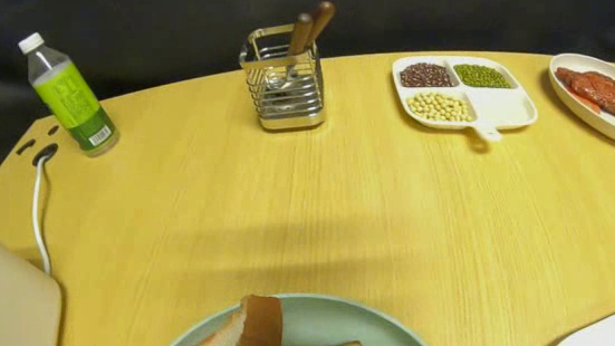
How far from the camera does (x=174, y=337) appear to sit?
0.760ft

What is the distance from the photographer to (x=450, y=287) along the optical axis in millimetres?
241

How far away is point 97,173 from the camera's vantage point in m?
0.423

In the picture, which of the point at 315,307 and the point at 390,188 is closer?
the point at 315,307

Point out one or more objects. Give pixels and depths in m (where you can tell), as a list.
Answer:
- green bottle (69, 95): 0.387 m
- wooden table (399, 223): 0.293 m
- cable (38, 185)
- wire utensil holder (286, 82)

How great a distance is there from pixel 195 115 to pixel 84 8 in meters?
0.313

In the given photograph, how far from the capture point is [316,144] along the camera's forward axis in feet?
1.281

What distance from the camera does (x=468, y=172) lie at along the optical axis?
0.325 metres

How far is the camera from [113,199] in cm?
37.4

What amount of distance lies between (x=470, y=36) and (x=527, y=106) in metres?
0.255

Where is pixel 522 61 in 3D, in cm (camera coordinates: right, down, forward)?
(34.5, -20.9, 48.2)

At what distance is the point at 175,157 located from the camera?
41.4 centimetres

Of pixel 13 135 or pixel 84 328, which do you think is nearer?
pixel 84 328

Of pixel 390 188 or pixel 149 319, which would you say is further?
pixel 390 188

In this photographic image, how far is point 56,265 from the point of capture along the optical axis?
0.993ft

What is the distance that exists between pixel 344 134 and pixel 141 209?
23.5 cm

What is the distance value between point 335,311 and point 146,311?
15.3 centimetres

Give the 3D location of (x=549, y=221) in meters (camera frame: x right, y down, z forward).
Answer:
(0.214, 0.039, 0.267)
